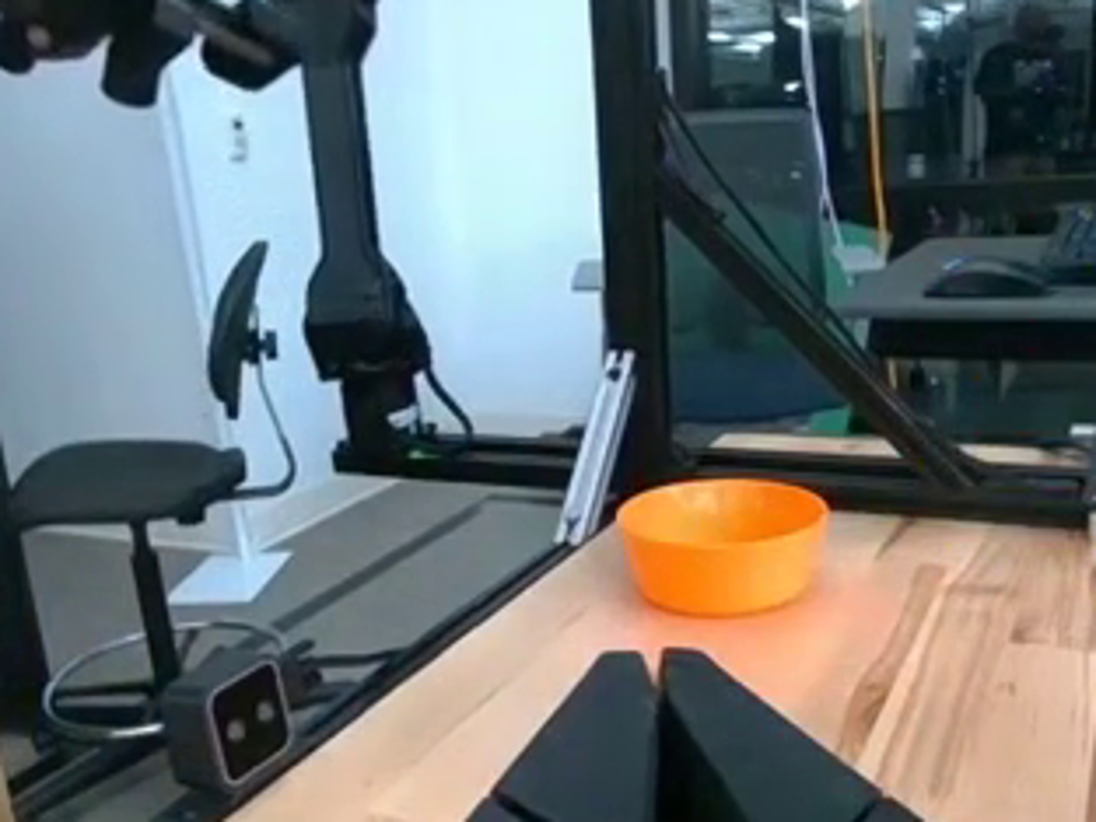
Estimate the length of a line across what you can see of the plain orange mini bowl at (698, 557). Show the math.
Real size ≈ 10.6 cm
Opposite edges: (628, 547), (821, 547)
Size in the image = 821 - 628 = 193 px
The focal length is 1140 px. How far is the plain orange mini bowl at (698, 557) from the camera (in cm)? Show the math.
Depth = focal length × real size / size in the image = 1140 × 10.6 / 193 = 62.6 cm
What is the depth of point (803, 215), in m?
2.700
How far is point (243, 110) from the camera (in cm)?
270.0
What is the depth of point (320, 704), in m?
0.539
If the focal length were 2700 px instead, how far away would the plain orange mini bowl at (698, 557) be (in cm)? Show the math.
Depth = focal length × real size / size in the image = 2700 × 10.6 / 193 = 148.3 cm
